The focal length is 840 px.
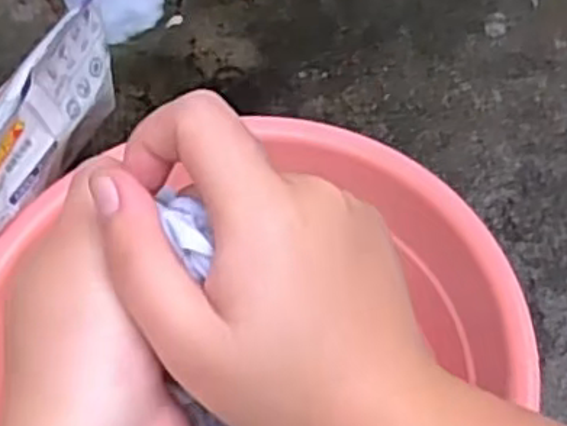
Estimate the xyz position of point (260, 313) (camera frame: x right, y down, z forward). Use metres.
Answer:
(-0.006, 0.027, 0.235)

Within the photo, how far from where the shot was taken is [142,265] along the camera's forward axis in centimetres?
24.4

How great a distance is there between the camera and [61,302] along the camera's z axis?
0.825 feet

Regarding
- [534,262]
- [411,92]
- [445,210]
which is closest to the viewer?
[445,210]

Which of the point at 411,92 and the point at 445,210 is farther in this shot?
the point at 411,92

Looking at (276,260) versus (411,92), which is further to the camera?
(411,92)

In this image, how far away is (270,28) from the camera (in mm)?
1024

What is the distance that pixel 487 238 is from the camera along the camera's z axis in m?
0.694

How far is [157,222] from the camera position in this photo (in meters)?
0.247

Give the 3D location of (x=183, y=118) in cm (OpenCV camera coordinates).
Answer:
(-2.9, -2.8, 25.0)

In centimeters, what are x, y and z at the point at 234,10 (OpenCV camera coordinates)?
(-6.2, -25.5, 105.7)

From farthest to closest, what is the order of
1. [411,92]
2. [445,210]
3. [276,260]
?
[411,92] > [445,210] > [276,260]

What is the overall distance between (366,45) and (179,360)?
783mm

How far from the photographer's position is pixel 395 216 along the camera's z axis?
0.732 meters

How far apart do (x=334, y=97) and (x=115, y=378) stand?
2.439 ft

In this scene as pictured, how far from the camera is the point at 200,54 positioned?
1034 mm

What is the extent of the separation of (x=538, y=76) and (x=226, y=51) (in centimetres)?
37.3

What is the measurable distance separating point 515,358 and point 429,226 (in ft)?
0.445

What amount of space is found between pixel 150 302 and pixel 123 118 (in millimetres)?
758

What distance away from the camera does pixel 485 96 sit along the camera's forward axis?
932mm

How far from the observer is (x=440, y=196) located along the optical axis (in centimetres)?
71.3

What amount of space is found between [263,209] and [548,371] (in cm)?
62.1

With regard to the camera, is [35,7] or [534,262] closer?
[534,262]
